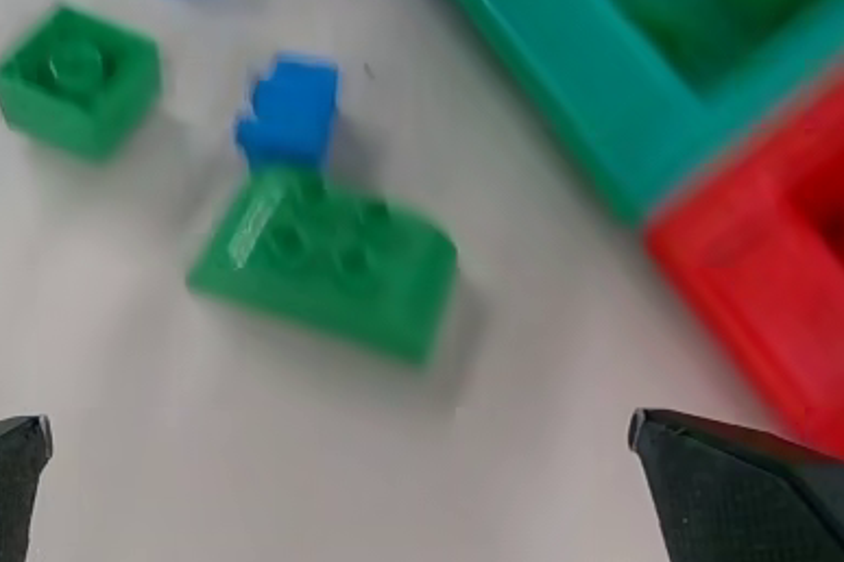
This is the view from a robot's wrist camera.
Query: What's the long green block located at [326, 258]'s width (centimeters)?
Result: 3.3 centimeters
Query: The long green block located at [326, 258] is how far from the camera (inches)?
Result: 7.9 inches
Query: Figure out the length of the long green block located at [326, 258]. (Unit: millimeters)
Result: 59 millimeters
